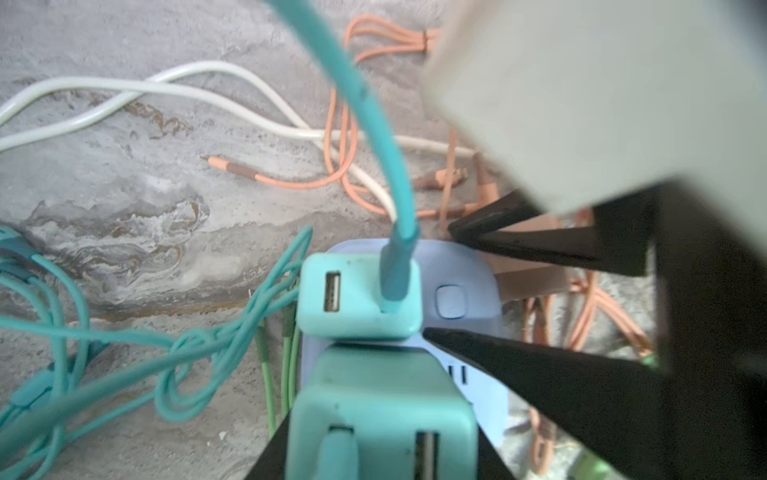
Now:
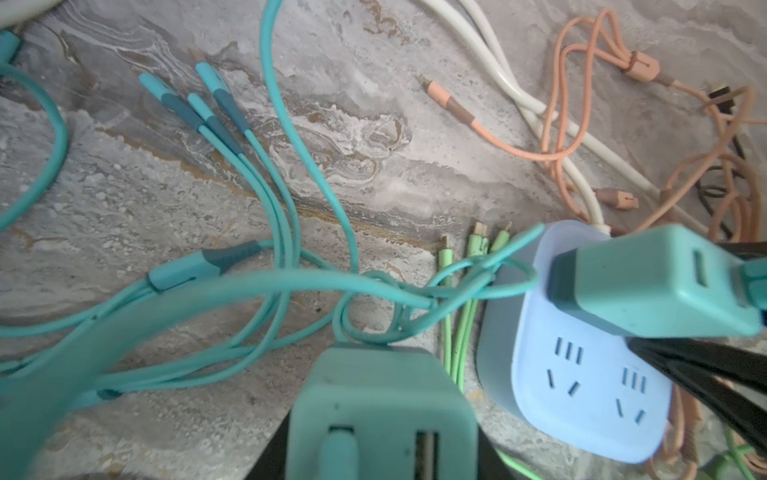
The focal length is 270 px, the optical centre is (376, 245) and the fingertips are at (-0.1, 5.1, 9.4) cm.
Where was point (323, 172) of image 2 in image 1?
[132, 275]
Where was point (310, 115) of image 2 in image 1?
[114, 232]
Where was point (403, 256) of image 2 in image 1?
[219, 321]
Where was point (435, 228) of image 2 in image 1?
[247, 283]
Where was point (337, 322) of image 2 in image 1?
[159, 398]
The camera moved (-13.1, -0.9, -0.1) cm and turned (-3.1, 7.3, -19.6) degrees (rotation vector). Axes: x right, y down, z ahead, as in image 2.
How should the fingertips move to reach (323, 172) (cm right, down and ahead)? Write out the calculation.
Same point in image 1: (132, 275)
Lens distortion: small
With the camera's turn undone = (132, 275) rotated by (3.1, -7.3, 19.6) degrees = (68, 162)
Shift in x = 68 - 323 = -255 px
Pixels from centre = 68 - 376 = -308 px
Depth = (focal length × move right - pixels from centre × move ahead) / shift = (270 × (-13.1) - (-308) × (-0.1)) / (-255) = (-3537 - 30.8) / (-255) = -3567.8 / (-255) = 14.0 cm
Right of the camera ≈ -2.8 cm
Down from the camera ≈ -3.5 cm
Offset = (right, down, depth) - fingertips = (-2.8, -3.5, 14.0) - (-0.1, 5.1, 9.4) = (-2.7, -8.6, 4.6) cm
Between the fingers? no
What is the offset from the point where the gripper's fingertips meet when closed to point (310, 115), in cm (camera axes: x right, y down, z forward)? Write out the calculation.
Same point in image 1: (114, 232)
Lens distortion: small
With the camera's turn undone = (114, 232) rotated by (3.1, -7.3, 19.6) degrees = (60, 106)
Shift in x = 60 - 310 = -250 px
Pixels from centre = 60 - 376 = -316 px
Depth = (focal length × move right - pixels from centre × move ahead) / shift = (270 × (-13.1) - (-316) × (-0.1)) / (-250) = (-3537 - 31.6) / (-250) = -3568.6 / (-250) = 14.3 cm
Right of the camera ≈ -3.5 cm
Down from the camera ≈ -6.4 cm
Offset = (right, down, depth) - fingertips = (-3.5, -6.4, 14.3) - (-0.1, 5.1, 9.4) = (-3.4, -11.5, 4.9) cm
Between the fingers? no
